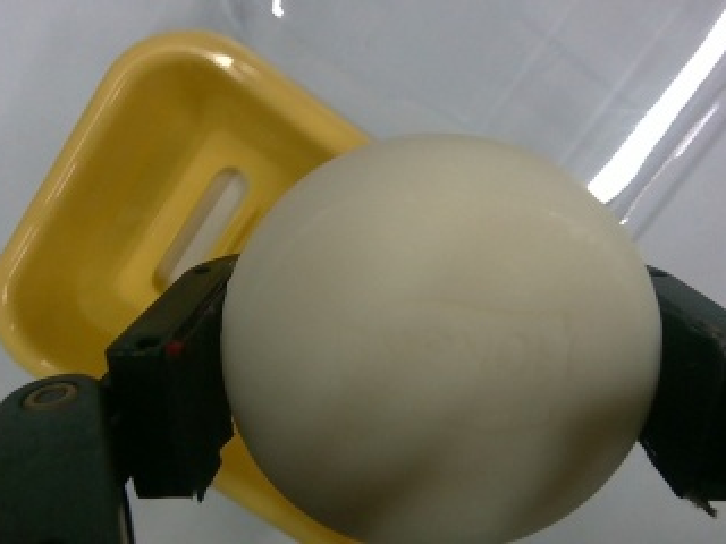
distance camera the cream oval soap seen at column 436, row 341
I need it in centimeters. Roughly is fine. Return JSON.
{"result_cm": 7}
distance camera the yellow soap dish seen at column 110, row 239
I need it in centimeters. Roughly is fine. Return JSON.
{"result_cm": 14}
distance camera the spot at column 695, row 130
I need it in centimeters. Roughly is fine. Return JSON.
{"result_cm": 14}
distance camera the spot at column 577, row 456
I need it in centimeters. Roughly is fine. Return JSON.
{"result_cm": 7}
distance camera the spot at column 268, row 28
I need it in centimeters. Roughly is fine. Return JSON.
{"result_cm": 14}
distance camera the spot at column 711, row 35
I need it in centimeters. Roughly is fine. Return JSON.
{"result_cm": 14}
